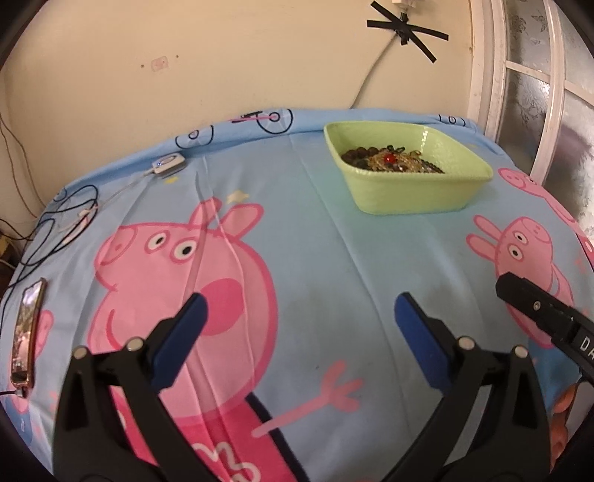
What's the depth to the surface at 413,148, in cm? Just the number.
29
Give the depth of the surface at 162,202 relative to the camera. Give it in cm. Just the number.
26
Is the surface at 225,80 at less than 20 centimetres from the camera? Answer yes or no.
no
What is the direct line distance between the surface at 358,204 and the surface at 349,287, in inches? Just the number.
4
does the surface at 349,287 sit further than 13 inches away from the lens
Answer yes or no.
no
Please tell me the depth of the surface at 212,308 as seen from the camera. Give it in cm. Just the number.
15
